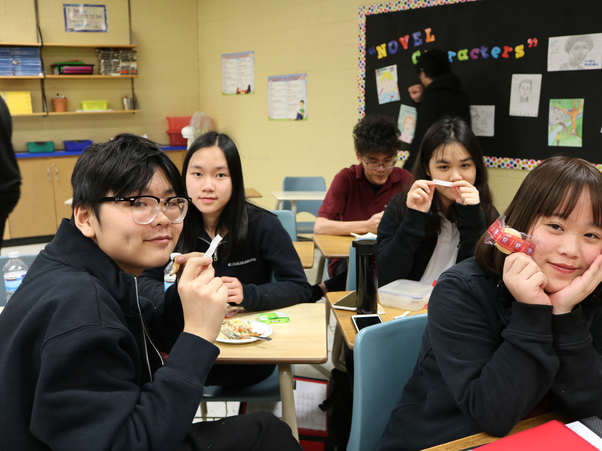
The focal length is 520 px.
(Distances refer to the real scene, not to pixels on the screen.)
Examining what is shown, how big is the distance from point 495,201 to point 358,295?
173 centimetres

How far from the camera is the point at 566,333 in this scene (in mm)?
1067

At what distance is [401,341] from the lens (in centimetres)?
141

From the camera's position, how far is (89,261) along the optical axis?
1017 millimetres

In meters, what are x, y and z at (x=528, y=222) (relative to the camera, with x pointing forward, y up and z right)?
(1.15, 0.01, 0.50)

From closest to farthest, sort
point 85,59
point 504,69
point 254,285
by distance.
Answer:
point 254,285 < point 504,69 < point 85,59

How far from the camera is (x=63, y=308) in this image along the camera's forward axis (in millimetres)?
886

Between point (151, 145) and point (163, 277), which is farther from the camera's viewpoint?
point (163, 277)

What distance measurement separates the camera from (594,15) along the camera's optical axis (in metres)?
3.33

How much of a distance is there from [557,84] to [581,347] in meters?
3.04

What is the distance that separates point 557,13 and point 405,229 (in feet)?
7.95

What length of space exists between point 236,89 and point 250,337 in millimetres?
5283

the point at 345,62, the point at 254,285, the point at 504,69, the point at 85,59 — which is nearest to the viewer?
the point at 254,285

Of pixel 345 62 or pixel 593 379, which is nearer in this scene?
pixel 593 379

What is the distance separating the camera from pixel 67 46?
19.8ft

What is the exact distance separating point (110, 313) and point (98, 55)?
20.2ft

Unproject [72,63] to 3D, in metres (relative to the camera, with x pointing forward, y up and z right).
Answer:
(6.02, 1.84, -2.61)

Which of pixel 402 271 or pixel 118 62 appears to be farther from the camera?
pixel 118 62

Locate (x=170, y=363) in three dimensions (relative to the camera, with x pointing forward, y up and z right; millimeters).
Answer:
(979, -257, -242)

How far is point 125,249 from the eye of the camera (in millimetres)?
1059

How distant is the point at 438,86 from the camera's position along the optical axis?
3.94 metres

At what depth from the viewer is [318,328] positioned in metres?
1.70

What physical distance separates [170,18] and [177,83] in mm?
804
